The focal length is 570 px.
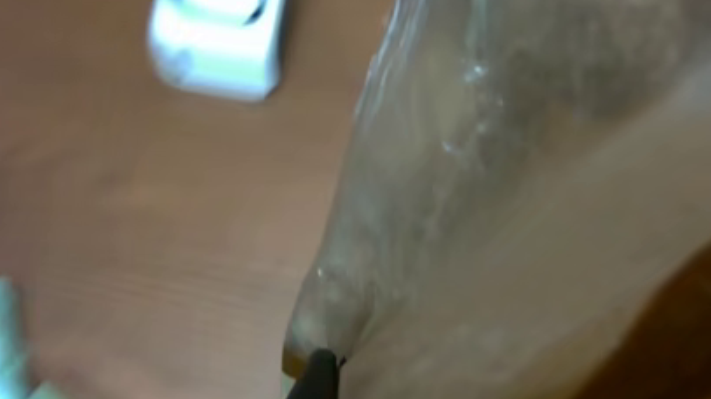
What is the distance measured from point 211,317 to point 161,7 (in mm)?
225

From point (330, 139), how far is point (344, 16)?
0.118 meters

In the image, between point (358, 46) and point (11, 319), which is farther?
point (358, 46)

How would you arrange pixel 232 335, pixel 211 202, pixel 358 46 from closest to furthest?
pixel 232 335 < pixel 211 202 < pixel 358 46

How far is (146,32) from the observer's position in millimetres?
480

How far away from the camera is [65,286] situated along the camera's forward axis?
40.8 cm

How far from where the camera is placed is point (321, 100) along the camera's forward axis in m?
0.457

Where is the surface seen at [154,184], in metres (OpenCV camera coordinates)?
(-0.151, -0.012, 0.434)

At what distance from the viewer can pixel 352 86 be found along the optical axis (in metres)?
0.462

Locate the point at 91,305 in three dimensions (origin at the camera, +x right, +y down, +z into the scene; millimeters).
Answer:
(-184, 74, 404)

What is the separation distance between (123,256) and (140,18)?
0.209 metres

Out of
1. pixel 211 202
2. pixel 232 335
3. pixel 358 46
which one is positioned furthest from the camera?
pixel 358 46

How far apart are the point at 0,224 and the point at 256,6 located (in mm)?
247

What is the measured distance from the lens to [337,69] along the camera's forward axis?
18.39 inches

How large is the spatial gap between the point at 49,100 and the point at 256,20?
189 millimetres

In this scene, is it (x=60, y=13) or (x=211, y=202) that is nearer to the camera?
(x=211, y=202)

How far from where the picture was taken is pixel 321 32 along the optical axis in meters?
0.479

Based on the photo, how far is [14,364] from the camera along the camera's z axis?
38.8cm

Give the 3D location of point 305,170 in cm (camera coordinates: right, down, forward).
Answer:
(-3.8, -2.2, 43.7)

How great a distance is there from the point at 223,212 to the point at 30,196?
0.146 meters

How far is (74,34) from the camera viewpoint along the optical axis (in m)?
0.480

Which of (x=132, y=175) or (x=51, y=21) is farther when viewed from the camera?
(x=51, y=21)

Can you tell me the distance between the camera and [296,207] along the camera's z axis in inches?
16.81
